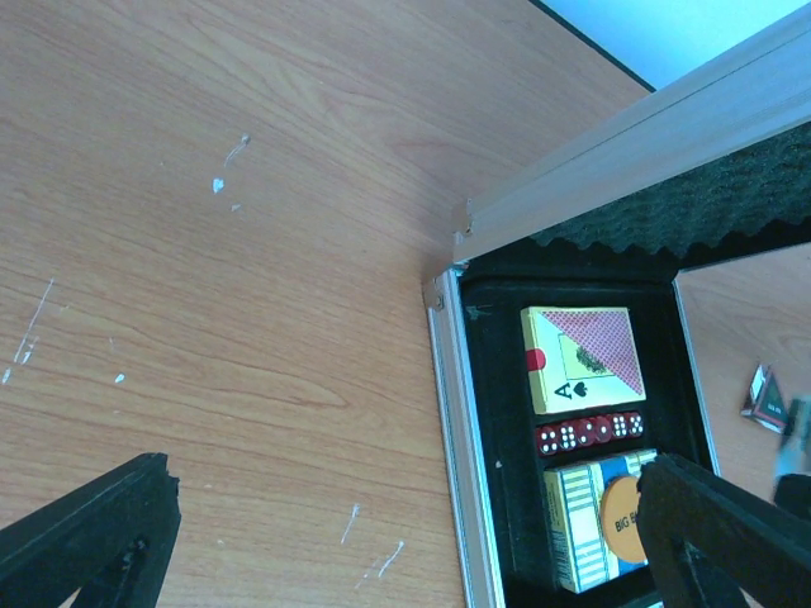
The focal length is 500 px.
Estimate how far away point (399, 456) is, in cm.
27.2
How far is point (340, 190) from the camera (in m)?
0.29
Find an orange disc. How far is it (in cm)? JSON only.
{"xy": [621, 499], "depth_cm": 29.6}
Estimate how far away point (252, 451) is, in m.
0.24
